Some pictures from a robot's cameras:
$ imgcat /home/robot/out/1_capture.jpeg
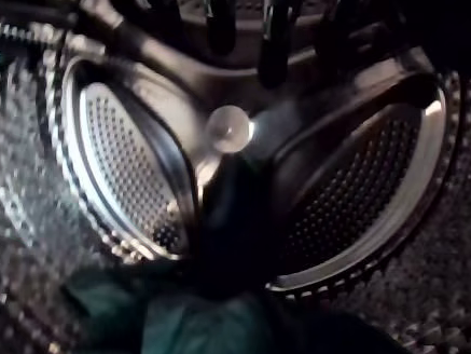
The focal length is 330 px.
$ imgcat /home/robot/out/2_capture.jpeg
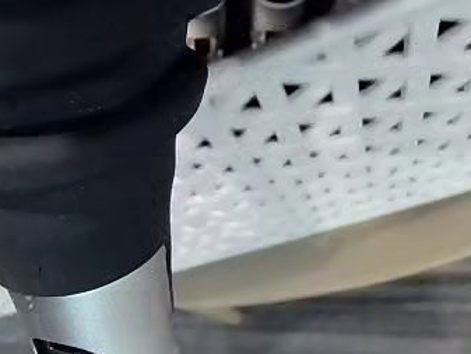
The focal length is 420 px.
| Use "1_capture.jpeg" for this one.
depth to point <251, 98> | 12.3 cm |
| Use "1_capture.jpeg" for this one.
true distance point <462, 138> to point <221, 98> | 12.2 cm |
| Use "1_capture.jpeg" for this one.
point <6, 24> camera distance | 14.5 cm |
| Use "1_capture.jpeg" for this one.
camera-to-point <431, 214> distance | 16.3 cm |
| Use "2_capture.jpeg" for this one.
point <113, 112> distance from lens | 6.4 cm |
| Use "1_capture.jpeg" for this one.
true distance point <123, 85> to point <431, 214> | 15.5 cm |
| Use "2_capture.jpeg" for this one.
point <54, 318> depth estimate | 7.8 cm |
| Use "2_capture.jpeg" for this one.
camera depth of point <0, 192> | 6.5 cm |
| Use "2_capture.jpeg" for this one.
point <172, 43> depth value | 6.7 cm |
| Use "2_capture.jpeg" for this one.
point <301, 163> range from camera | 16.2 cm |
